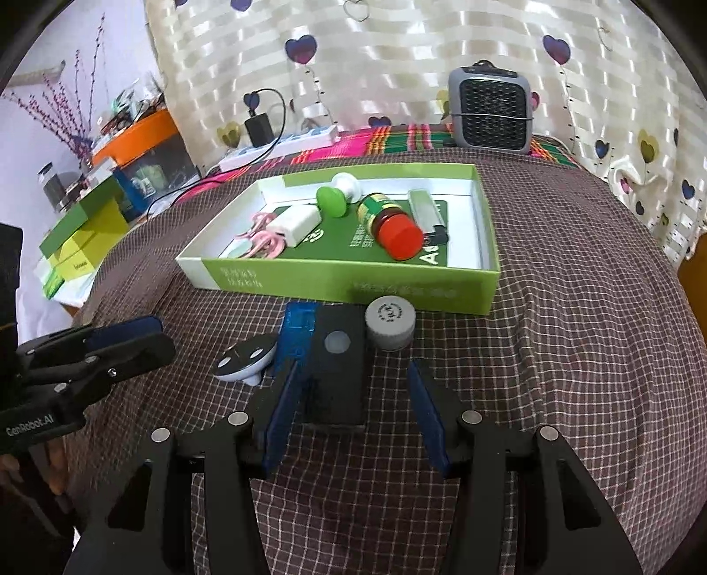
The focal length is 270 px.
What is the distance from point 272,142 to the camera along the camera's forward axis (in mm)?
470

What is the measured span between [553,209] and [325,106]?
46.6 cm

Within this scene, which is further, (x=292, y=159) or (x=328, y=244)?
(x=292, y=159)

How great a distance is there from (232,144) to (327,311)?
2.053 ft

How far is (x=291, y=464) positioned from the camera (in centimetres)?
11.2

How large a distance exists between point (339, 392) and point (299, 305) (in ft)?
0.213

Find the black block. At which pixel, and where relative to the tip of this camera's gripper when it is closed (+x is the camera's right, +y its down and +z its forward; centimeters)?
(338, 372), offset (-0.7, -0.2, -0.6)

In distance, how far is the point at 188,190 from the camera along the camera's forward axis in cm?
48.6

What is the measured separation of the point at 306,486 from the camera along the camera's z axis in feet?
0.335

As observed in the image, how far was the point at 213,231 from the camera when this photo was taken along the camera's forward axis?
0.233 m

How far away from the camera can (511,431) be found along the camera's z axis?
6.8cm

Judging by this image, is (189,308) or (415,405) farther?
(189,308)

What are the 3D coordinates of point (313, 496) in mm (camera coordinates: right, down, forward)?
(-17, 90, 98)

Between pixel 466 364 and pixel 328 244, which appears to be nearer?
pixel 466 364

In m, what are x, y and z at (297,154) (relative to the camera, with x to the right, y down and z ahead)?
(-0.100, -0.260, 0.441)

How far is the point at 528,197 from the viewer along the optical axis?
226 mm

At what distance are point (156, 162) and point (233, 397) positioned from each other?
614 millimetres

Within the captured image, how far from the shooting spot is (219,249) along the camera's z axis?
24.3cm
